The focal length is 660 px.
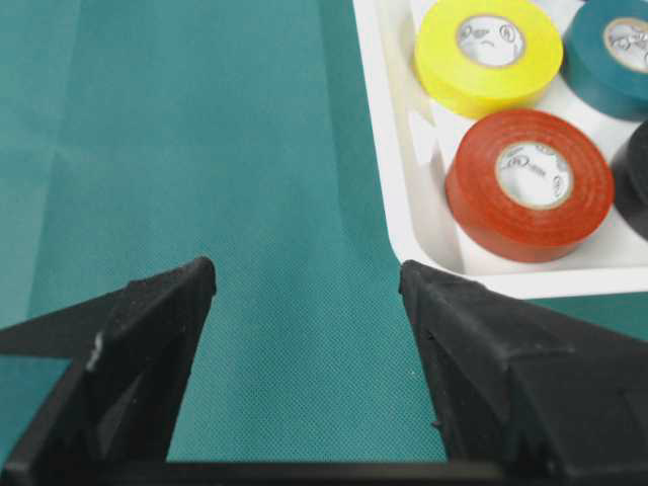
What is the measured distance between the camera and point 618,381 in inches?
3.17

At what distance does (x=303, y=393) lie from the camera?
0.891 ft

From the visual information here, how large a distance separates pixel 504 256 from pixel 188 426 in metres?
0.16

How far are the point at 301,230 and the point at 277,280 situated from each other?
0.03 metres

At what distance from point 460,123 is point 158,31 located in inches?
6.61

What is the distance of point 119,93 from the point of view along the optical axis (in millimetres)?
334

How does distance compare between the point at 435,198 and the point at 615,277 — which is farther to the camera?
the point at 435,198

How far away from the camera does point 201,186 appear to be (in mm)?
313

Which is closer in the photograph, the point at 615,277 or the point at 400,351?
the point at 615,277

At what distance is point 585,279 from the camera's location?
0.26 metres

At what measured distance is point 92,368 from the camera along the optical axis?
8.9cm

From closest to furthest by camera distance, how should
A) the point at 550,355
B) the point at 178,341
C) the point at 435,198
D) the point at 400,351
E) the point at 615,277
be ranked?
the point at 550,355, the point at 178,341, the point at 615,277, the point at 400,351, the point at 435,198

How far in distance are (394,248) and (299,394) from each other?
0.07 m

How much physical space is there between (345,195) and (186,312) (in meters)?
0.19

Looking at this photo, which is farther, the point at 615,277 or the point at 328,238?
the point at 328,238

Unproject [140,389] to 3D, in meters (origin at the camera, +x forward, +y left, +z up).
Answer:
(0.125, 0.034, -0.026)

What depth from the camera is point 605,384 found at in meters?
0.08

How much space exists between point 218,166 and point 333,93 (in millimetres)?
73

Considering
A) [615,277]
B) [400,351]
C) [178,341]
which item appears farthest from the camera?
[400,351]

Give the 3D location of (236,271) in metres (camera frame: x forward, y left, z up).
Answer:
(0.294, 0.037, -0.009)

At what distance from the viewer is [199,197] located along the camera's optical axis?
31.0 centimetres

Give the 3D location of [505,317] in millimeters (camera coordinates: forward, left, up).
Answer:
(105, -30, -10)

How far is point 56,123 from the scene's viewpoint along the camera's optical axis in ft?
1.06
